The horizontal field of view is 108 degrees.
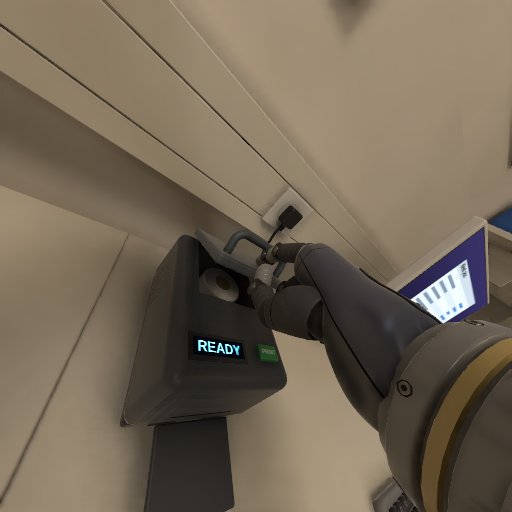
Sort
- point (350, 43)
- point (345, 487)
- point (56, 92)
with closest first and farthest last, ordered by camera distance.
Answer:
point (56, 92) → point (345, 487) → point (350, 43)

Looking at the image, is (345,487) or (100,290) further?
(345,487)

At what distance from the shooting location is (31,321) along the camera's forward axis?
0.596ft

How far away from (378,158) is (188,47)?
0.452 m

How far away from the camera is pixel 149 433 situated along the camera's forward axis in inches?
7.21

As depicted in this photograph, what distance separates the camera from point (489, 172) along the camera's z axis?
0.584 m

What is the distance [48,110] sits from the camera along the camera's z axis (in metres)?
0.281

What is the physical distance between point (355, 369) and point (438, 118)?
64.7 cm

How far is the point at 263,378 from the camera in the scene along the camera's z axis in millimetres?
183

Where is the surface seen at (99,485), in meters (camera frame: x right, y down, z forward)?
(-0.121, 0.178, 0.145)

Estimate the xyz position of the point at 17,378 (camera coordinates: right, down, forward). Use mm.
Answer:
(-196, 101, 153)

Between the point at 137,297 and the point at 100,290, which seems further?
the point at 137,297

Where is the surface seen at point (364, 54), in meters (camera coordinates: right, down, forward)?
(0.191, -0.355, 0.329)

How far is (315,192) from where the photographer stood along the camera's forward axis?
0.391 m

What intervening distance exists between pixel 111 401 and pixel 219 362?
0.120 meters

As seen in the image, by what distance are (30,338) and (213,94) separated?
34.4 centimetres

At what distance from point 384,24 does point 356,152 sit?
0.193m

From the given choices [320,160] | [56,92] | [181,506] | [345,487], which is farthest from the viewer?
[320,160]

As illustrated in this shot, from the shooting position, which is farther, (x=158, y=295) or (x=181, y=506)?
(x=158, y=295)

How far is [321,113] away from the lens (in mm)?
370

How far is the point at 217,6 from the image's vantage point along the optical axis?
0.846ft

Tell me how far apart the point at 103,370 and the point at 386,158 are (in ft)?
2.179

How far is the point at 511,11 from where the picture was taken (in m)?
0.340
